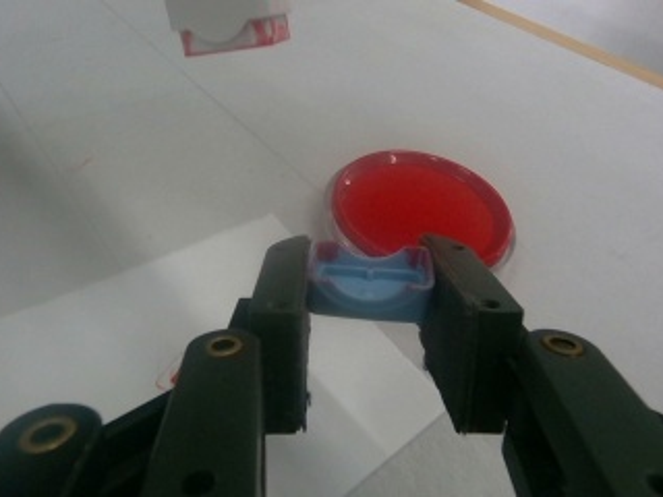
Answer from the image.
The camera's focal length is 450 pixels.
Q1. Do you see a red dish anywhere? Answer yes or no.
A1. yes

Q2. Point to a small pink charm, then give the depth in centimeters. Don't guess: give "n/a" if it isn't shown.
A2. n/a

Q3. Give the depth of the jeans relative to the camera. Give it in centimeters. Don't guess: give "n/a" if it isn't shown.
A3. n/a

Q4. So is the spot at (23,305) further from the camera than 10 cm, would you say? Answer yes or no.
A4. yes

